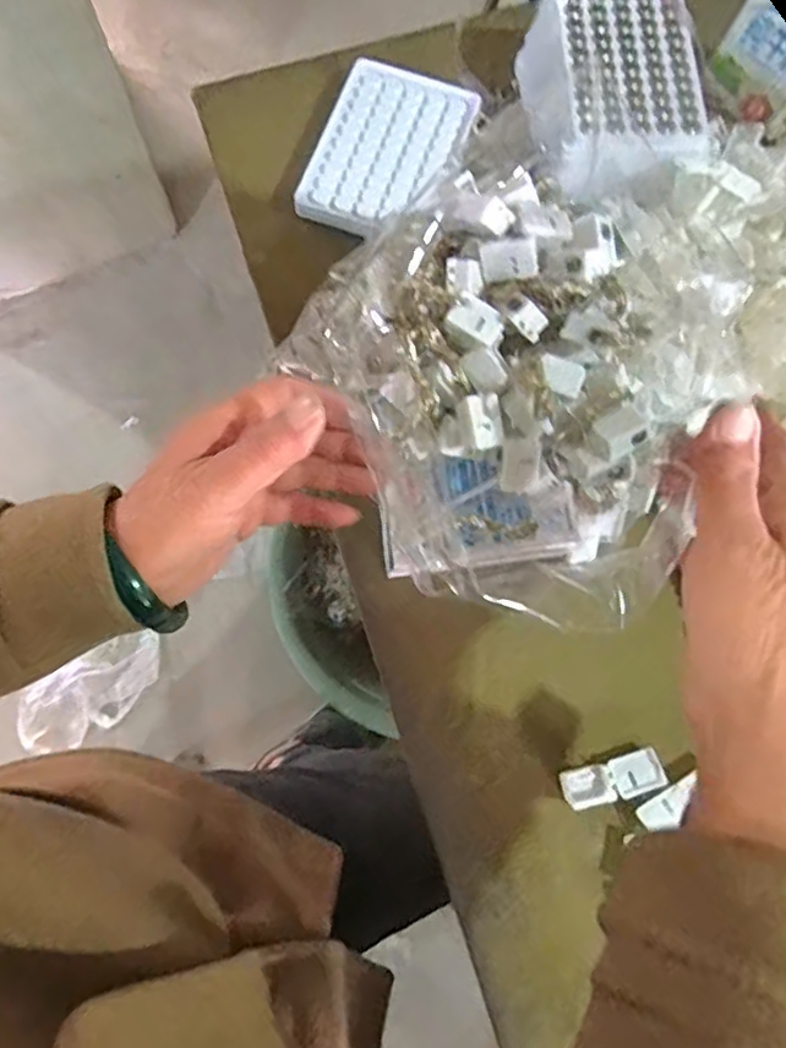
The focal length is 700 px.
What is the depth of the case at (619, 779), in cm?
38.7
